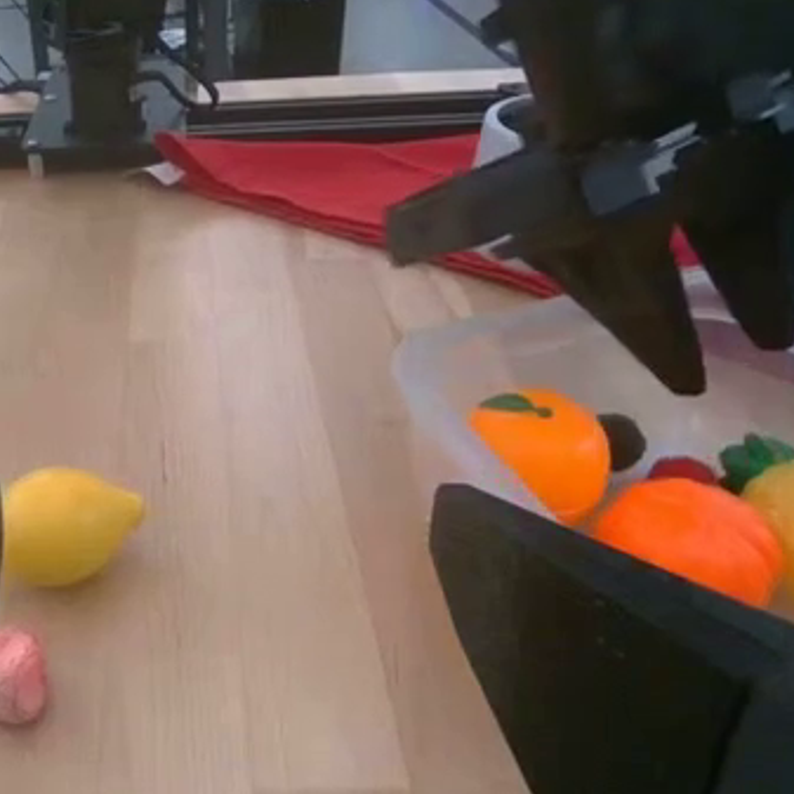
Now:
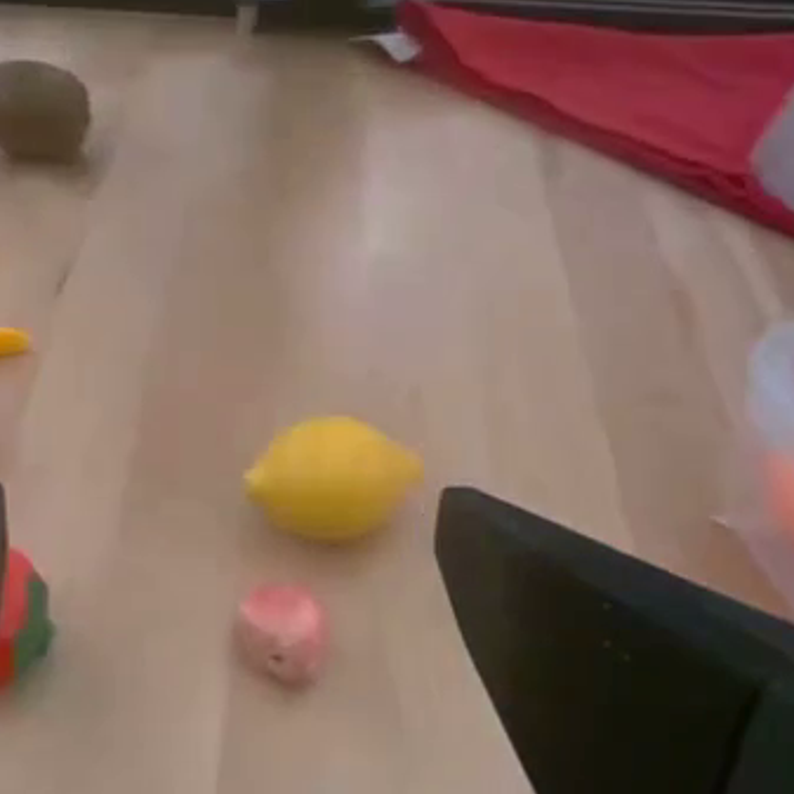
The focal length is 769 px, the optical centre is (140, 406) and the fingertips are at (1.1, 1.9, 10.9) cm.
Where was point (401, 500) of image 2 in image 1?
[124, 539]
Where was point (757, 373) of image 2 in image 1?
[397, 372]
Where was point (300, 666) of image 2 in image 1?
[14, 703]
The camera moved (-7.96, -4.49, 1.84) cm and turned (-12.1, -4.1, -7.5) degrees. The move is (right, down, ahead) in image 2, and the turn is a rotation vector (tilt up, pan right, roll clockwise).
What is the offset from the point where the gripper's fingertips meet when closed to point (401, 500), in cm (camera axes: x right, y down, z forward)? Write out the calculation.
In image 1: (124, 539)
Lens distortion: small
With the camera's turn undone = (124, 539) rotated by (12.1, 4.1, 7.5) degrees = (173, 376)
Shift in x = 173 - 401 = -228 px
Pixels from centre = 173 - 140 = 33 px
Depth = (focal length * move right - pixels from centre * move ahead) / shift = (769 * (-7.96) - 33 * 1.84) / (-228) = (-6121.24 - 60.72) / (-228) = -6181.96 / (-228) = 27.1 cm
Right of the camera = (x - centre x) * depth / focal length = (401 - 140) * 27.1 / 769 = 9.2 cm
Down from the camera = (y - centre y) * depth / focal length = (500 - 406) * 27.1 / 769 = 3.3 cm
Offset = (right, down, depth) - fingertips = (9.2, 3.3, 27.1) - (1.1, 1.9, 10.9) = (8.1, 1.4, 16.2) cm
Between the fingers? no
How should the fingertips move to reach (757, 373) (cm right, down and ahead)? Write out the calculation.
In image 1: (397, 372)
Lens distortion: small
With the camera's turn undone = (397, 372) rotated by (12.1, 4.1, 7.5) degrees = (481, 243)
Shift in x = 481 - 757 = -276 px
Pixels from centre = 481 - 140 = 341 px
Depth = (focal length * move right - pixels from centre * move ahead) / shift = (769 * (-7.96) - 341 * 1.84) / (-276) = (-6121.24 - 627.44) / (-276) = -6748.68 / (-276) = 24.5 cm
Right of the camera: about 19.9 cm
Down from the camera: about -1.0 cm
Offset = (right, down, depth) - fingertips = (19.9, -1.0, 24.5) - (1.1, 1.9, 10.9) = (18.8, -2.9, 13.6) cm
Between the fingers? no
